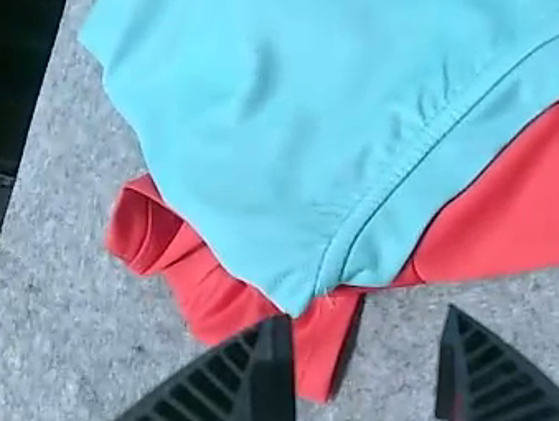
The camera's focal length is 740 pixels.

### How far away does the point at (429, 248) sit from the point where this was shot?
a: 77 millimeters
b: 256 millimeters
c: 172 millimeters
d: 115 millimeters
b

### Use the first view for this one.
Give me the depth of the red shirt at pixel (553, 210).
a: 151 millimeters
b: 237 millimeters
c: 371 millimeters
b

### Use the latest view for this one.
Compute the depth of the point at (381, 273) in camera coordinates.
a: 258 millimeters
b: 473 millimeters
a

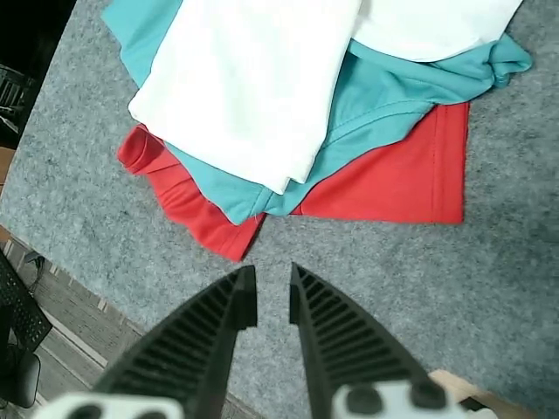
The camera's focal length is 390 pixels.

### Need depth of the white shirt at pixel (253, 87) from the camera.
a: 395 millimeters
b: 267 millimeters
b

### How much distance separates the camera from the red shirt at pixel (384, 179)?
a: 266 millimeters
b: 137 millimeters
a

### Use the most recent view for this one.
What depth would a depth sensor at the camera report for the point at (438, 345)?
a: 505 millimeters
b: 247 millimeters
b

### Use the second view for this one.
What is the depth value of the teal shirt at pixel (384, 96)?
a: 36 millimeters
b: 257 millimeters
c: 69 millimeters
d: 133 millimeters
b

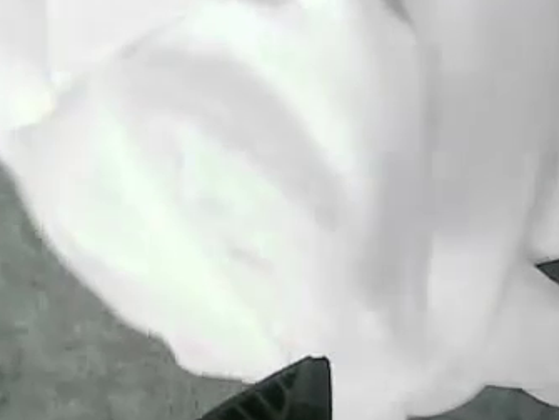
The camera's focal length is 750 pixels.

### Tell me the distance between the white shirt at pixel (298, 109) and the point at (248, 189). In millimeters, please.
22 millimeters

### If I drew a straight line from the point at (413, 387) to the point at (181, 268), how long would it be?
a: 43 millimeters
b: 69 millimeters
b

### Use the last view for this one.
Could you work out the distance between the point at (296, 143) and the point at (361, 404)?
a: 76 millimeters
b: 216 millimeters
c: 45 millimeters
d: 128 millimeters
a

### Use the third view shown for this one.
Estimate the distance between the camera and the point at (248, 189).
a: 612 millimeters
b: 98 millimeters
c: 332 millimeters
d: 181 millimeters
d

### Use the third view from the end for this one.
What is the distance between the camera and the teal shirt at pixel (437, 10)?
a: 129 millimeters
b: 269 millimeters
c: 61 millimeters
b

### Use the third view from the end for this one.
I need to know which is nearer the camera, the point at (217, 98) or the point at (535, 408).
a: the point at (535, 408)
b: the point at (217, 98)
a

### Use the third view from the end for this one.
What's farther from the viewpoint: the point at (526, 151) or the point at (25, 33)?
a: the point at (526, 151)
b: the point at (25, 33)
b

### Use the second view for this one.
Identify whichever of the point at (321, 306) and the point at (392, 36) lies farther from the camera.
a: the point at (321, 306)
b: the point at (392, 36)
b

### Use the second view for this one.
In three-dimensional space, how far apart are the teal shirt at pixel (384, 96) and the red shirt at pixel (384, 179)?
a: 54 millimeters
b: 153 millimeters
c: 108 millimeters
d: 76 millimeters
a

